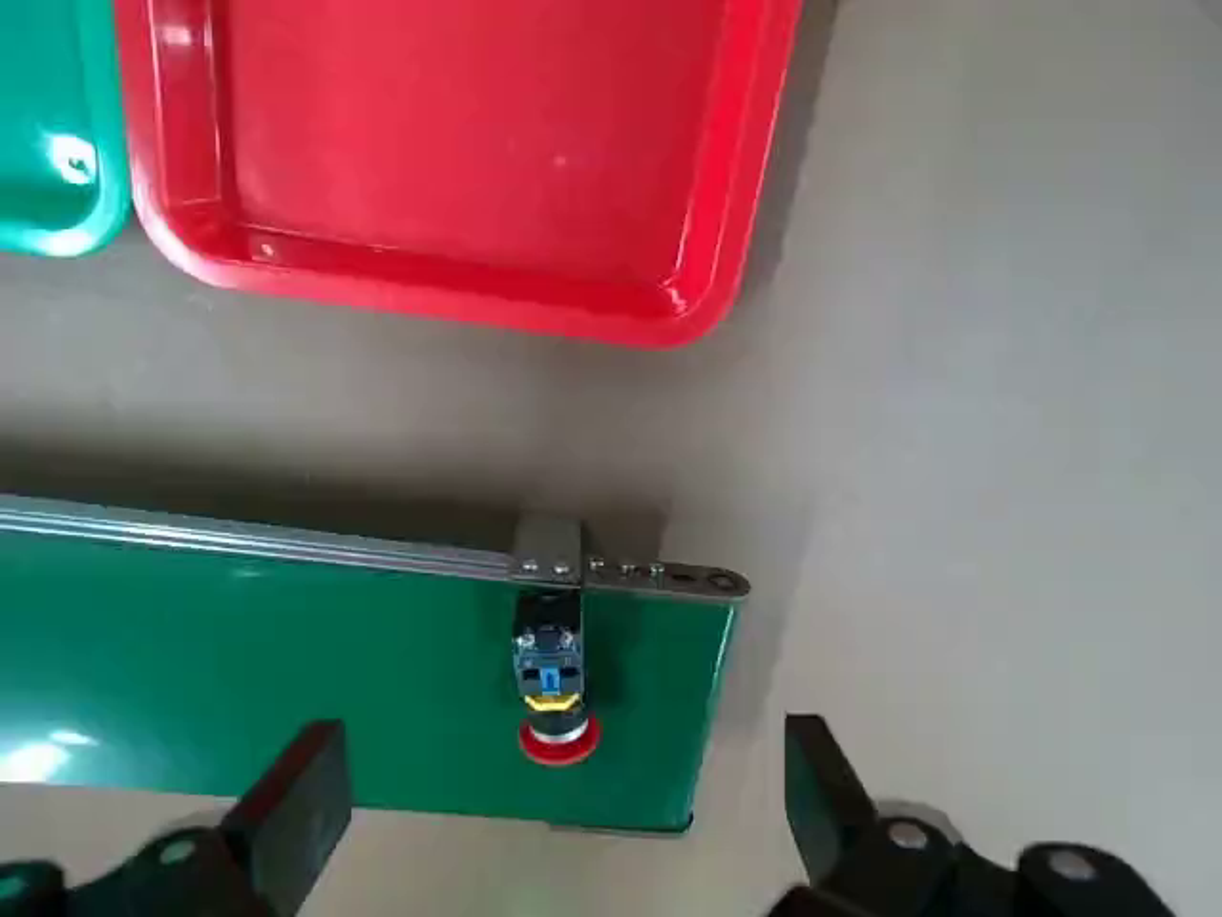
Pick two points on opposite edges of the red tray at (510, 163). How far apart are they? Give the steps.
Physical span ≈ 26.3 cm
Edges: (134, 173), (760, 173)
Span in pixels = 760 - 134 = 626 px
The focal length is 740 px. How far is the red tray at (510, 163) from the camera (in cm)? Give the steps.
Distance = focal length * physical span / span in pixels = 740 * 26.3 / 626 = 31.1 cm
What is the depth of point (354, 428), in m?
0.385
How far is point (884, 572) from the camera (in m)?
0.428
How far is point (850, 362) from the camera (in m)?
0.379
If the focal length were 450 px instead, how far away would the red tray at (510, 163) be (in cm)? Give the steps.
Distance = focal length * physical span / span in pixels = 450 * 26.3 / 626 = 18.9 cm
